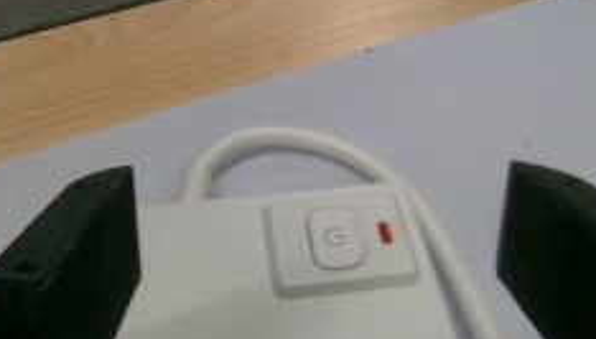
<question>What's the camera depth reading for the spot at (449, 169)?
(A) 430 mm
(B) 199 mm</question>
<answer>(B)</answer>
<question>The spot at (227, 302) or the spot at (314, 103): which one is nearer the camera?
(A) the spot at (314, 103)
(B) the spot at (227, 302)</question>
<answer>(B)</answer>
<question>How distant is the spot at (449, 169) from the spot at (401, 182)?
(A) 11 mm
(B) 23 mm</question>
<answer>(B)</answer>
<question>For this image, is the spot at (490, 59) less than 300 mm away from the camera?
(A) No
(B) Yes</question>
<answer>(B)</answer>
